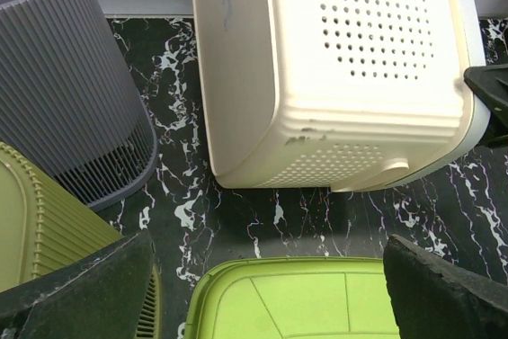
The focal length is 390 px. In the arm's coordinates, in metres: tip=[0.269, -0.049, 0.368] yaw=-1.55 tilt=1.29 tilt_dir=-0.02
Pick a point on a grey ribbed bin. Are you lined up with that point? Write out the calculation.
Grey ribbed bin: pixel (15, 75)
Spot straight below the gripper: (229, 315)
Offset right in the picture ~ -0.181 m
Offset up in the picture ~ 0.157 m
Picture right, in the arm's axes = (cos(yaw), sin(yaw)) = (cos(-1.55), sin(-1.55)) = (0.021, -1.000)
Picture up, in the arm's axes = (-sin(yaw), cos(yaw)) = (1.000, 0.021)
Move = offset right * picture right + offset up * picture up = -0.181 * (0.021, -1.000) + 0.157 * (1.000, 0.021) = (0.153, 0.184) m
Goal = tip + move = (0.269, -0.049) + (0.153, 0.184) = (0.422, 0.135) m
Length of the move = sqrt(0.153**2 + 0.184**2) = 0.239 m
Lined up (within 0.02 m)? 0.239 >= 0.02, so no
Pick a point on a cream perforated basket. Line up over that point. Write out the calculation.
Cream perforated basket: pixel (338, 49)
Spot straight below the gripper: (229, 315)
Offset right in the picture ~ 0.066 m
Offset up in the picture ~ 0.181 m
Picture right, in the arm's axes = (cos(yaw), sin(yaw)) = (cos(-1.55), sin(-1.55)) = (0.021, -1.000)
Picture up, in the arm's axes = (-sin(yaw), cos(yaw)) = (1.000, 0.021)
Move = offset right * picture right + offset up * picture up = 0.066 * (0.021, -1.000) + 0.181 * (1.000, 0.021) = (0.182, -0.062) m
Goal = tip + move = (0.269, -0.049) + (0.182, -0.062) = (0.451, -0.111) m
Length of the move = sqrt(0.182**2 + (-0.062)**2) = 0.192 m
Lined up already (within 0.02 m)? 0.192 >= 0.02, so no
